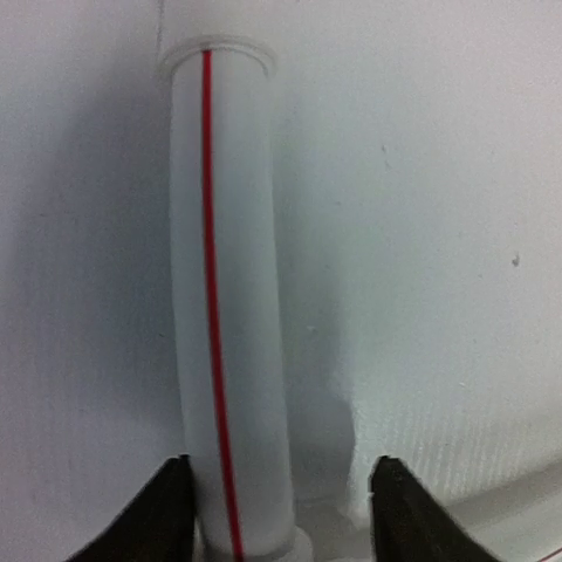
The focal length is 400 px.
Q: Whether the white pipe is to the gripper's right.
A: no
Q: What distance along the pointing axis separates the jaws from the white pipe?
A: 0.3 inches
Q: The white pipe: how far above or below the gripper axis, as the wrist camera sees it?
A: up 1.9 inches
